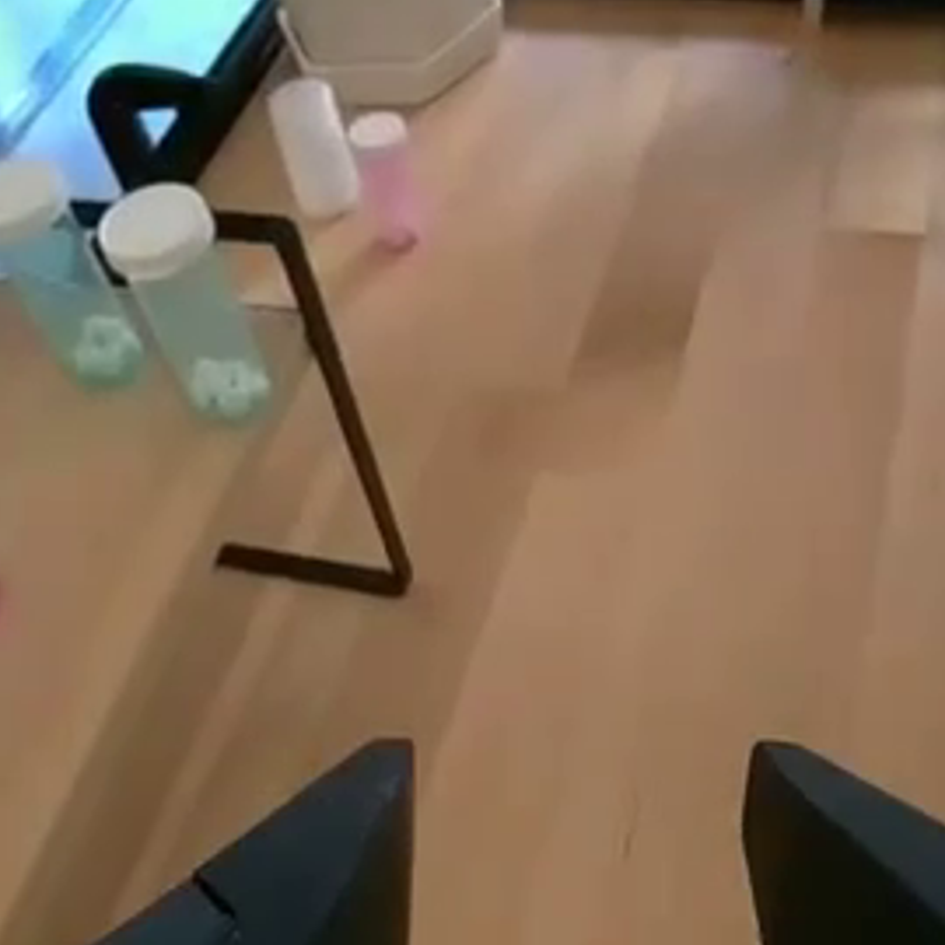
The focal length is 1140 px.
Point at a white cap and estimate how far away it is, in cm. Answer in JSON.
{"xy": [155, 232], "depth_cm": 27.1}
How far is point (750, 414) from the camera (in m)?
0.484
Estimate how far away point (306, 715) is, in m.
0.433
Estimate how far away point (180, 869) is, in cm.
40.6
